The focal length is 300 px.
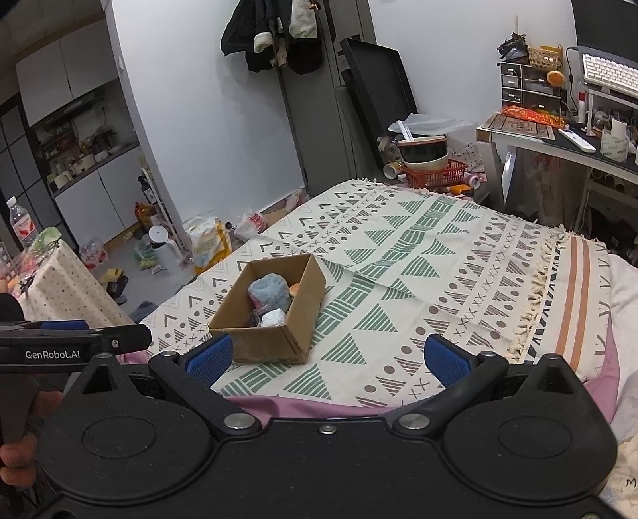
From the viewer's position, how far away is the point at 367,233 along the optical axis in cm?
75.7

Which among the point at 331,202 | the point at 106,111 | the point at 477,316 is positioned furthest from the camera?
the point at 106,111

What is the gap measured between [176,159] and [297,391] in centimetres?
143.9

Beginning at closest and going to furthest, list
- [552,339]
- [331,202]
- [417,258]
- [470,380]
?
1. [470,380]
2. [552,339]
3. [417,258]
4. [331,202]

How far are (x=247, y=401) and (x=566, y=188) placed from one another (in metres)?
1.09

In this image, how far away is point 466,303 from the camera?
505 mm

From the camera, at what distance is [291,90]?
163.5cm

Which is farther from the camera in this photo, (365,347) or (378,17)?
(378,17)

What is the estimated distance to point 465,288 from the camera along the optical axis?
0.54 meters

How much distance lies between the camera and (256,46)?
1.16 metres

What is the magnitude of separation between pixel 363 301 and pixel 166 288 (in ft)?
4.64

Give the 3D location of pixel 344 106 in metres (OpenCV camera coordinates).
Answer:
(0.063, -0.577, 0.994)

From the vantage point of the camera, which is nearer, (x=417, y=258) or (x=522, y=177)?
(x=417, y=258)

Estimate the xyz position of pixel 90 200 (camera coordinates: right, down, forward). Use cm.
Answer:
(-204.3, -54.0, 193.2)

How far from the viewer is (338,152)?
1691 mm

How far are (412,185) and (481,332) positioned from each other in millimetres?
602

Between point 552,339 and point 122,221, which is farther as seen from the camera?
point 122,221

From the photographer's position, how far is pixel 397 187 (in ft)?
3.03

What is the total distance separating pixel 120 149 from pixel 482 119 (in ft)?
8.90

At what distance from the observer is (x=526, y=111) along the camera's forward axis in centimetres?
68.7

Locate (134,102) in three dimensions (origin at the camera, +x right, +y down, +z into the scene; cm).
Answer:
(-97.6, -81.6, 111.1)

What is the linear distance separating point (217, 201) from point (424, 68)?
1.31 m

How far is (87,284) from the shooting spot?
71.5 centimetres
